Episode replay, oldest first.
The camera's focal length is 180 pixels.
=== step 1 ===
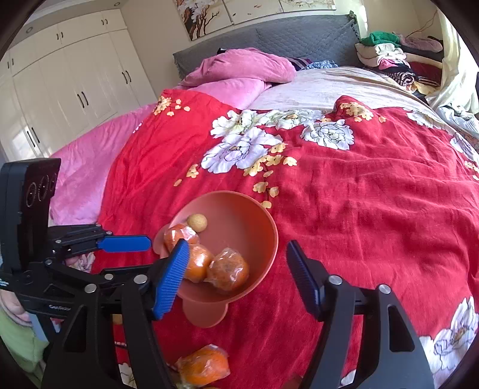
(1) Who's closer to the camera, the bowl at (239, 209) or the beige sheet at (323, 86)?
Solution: bowl
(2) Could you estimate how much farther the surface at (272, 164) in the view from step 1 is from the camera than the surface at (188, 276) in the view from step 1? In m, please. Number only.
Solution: 0.105
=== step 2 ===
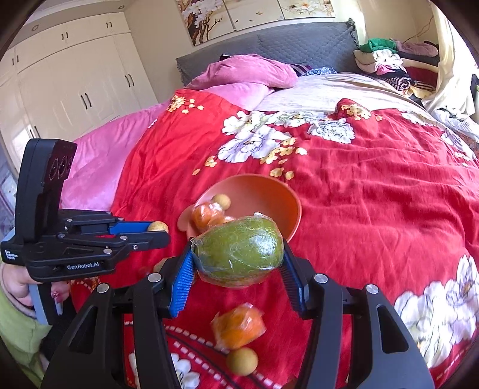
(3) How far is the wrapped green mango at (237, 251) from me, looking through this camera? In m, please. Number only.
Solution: 0.087
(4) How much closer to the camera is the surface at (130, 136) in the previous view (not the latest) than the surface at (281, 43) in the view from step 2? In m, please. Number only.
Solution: 0.961
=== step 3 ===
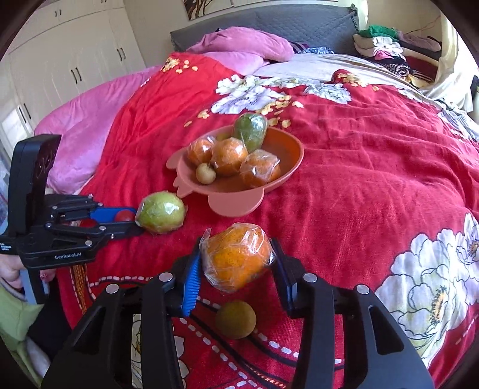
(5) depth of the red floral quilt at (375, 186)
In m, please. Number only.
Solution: 0.130
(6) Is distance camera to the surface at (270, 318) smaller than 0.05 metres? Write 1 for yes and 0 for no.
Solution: 0
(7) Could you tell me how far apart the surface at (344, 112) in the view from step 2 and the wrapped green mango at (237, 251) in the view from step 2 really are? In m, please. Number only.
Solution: 0.453
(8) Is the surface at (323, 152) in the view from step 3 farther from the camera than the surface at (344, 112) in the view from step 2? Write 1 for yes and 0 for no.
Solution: 0
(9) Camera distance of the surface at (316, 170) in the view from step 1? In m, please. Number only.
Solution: 0.233
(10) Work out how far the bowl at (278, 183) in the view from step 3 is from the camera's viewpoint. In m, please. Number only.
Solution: 0.151
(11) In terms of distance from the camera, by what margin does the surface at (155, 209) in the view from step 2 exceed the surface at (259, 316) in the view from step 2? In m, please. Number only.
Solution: 0.194
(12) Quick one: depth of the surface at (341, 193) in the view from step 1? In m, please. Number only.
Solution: 0.193
